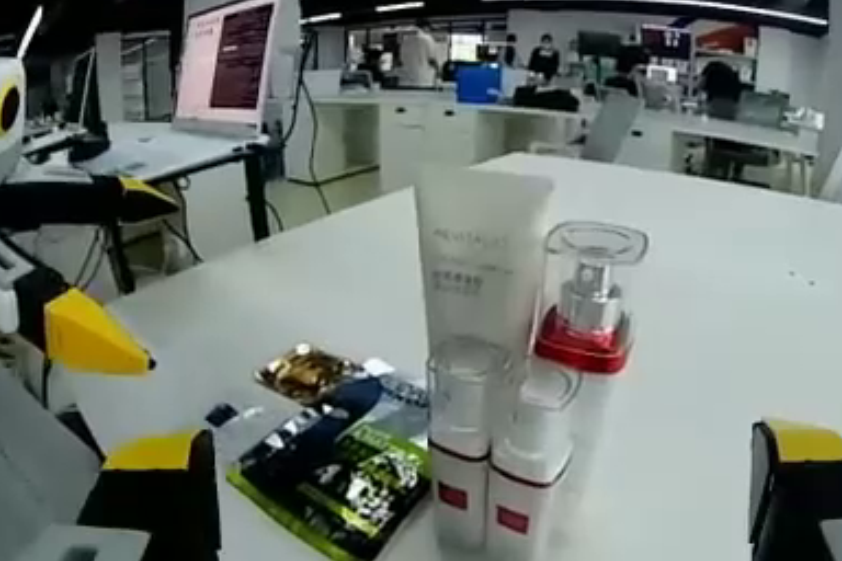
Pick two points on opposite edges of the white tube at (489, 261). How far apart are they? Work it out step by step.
Real size ≈ 5.2 cm
Edge pixels: (420, 256), (543, 266)
Size in pixels = √((543 − 420)² + (266 − 256)²) = 123 px
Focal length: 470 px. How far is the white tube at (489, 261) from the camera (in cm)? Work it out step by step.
Distance from the camera = focal length × real size ÷ size in pixels = 470 × 5.2 ÷ 123 = 19.9 cm
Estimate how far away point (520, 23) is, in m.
4.934
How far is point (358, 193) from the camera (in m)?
3.382
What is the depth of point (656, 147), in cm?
227.3
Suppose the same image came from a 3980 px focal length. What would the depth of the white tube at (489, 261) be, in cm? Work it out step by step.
Distance from the camera = focal length × real size ÷ size in pixels = 3980 × 5.2 ÷ 123 = 168.3 cm
